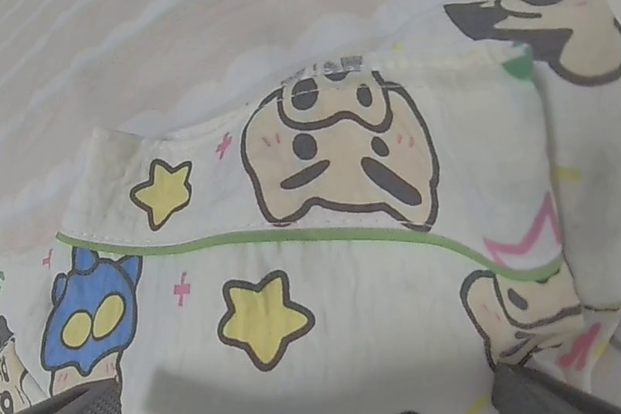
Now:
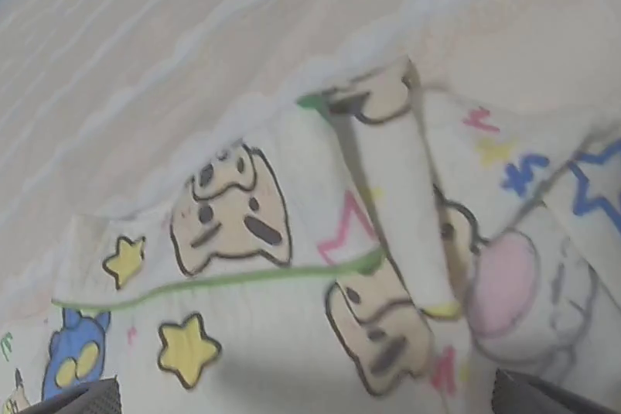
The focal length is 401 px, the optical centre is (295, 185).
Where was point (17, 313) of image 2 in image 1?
[11, 243]
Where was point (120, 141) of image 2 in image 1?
[156, 51]
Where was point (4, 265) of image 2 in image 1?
[1, 185]
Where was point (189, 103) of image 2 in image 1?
[250, 12]
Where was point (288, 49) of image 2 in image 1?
out of view
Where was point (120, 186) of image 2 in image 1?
[153, 100]
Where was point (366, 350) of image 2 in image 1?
[505, 322]
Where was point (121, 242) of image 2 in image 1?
[157, 168]
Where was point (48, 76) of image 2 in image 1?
out of view
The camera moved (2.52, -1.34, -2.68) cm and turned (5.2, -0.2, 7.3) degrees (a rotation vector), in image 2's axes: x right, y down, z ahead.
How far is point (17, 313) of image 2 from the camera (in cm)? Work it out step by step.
In image 1: (11, 243)
Lens distortion: too large to triangulate
Depth by eye ~ 21.2 cm
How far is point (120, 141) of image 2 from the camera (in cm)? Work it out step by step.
In image 1: (156, 51)
Lens distortion: too large to triangulate
Depth by eye ~ 21.0 cm
